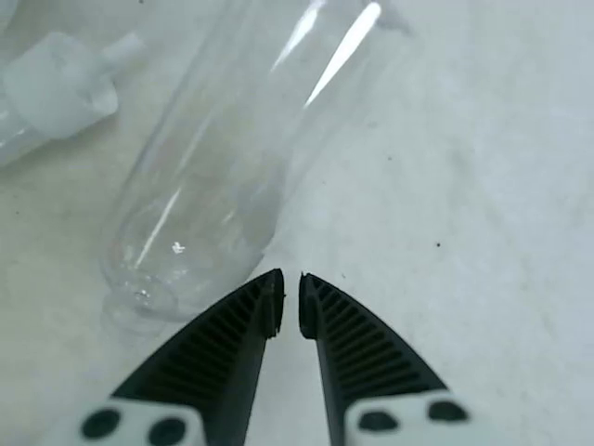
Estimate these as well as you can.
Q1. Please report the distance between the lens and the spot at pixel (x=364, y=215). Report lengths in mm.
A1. Around 137 mm.

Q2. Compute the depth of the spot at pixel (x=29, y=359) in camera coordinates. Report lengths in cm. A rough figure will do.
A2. Around 16 cm.

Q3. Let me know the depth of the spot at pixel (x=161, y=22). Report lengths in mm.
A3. Around 116 mm.

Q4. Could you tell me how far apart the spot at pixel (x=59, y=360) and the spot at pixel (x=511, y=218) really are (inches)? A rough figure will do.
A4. Around 7 in.

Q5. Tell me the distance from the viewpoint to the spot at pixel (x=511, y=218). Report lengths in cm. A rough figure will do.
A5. Around 14 cm.

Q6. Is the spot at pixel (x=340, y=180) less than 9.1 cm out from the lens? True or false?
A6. False.

